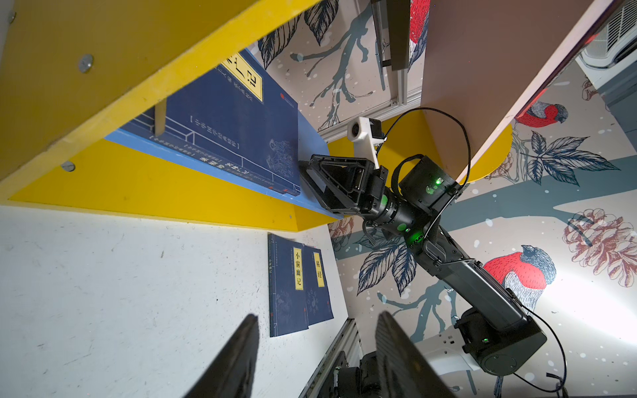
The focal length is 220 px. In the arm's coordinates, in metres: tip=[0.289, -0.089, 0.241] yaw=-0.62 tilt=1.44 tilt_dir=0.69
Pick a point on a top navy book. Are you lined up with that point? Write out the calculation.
Top navy book: at (233, 113)
Spot straight below the gripper: (31, 380)
Gap right in the image ≈ -0.044 m (measured in the arm's xy plane; from this camera angle, the point appears right of the landing spot)
Gap up in the image ≈ 0.161 m
Image right, in the arm's axes = (cos(yaw), sin(yaw)) = (cos(-0.62), sin(-0.62)) = (0.814, -0.581)
Image up, in the arm's axes = (-sin(yaw), cos(yaw)) = (0.581, 0.814)
Move = gap right × image right + gap up × image up = -0.044 × (0.814, -0.581) + 0.161 × (0.581, 0.814) = (0.058, 0.157) m
Goal = tip + move = (0.289, -0.089) + (0.058, 0.157) = (0.347, 0.068) m
Distance to move = √(0.058² + 0.157²) = 0.167 m
Lined up (within 0.02 m)? 0.167 ≥ 0.02, so no
